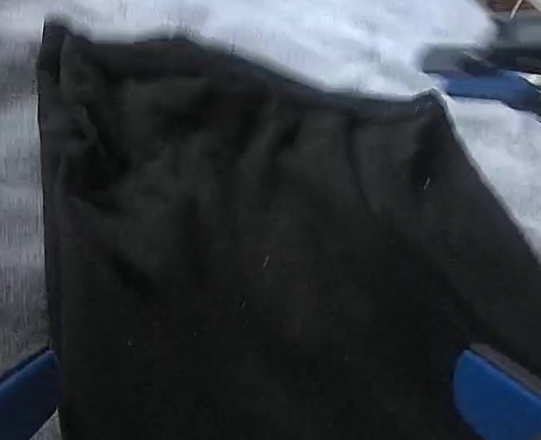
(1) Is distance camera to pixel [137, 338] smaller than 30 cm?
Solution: yes
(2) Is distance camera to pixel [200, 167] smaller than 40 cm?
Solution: yes
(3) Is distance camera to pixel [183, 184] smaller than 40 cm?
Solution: yes
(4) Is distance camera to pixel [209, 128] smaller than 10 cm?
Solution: no
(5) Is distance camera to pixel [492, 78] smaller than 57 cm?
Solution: yes
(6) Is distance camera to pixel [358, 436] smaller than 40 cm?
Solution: yes
